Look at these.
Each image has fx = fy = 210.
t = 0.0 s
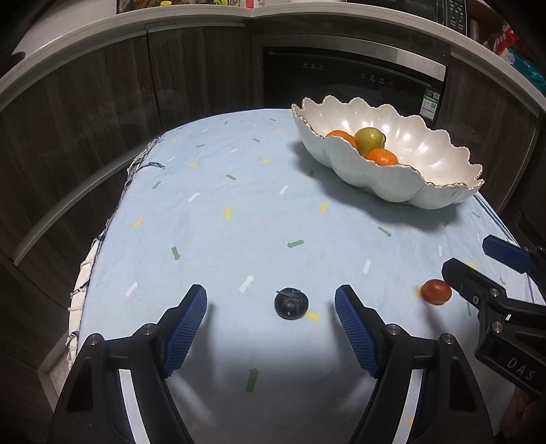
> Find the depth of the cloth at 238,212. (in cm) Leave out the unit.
19.6
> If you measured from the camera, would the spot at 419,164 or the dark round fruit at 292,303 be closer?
dark round fruit at 292,303
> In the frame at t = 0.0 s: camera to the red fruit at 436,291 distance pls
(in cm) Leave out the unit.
12.1
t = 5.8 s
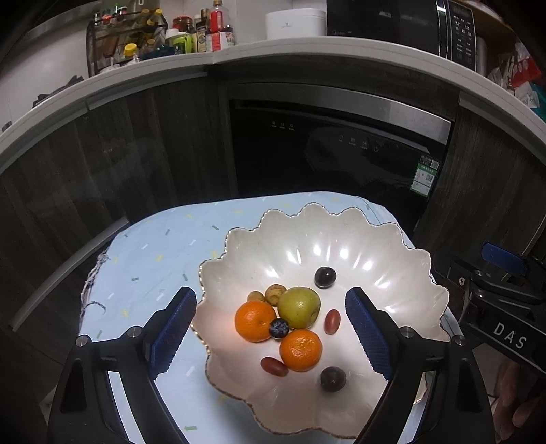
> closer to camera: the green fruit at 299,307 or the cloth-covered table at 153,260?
green fruit
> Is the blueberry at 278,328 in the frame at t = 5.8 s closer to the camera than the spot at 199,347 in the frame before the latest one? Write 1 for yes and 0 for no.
0
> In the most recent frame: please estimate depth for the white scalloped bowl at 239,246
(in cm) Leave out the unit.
26.3
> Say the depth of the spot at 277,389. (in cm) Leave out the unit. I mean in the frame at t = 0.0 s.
9.5
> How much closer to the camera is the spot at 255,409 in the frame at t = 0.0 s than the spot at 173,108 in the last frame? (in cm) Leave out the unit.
36.4
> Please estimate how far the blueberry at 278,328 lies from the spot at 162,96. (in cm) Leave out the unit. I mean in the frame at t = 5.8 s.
58.0
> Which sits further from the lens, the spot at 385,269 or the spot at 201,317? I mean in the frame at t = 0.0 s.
spot at 385,269
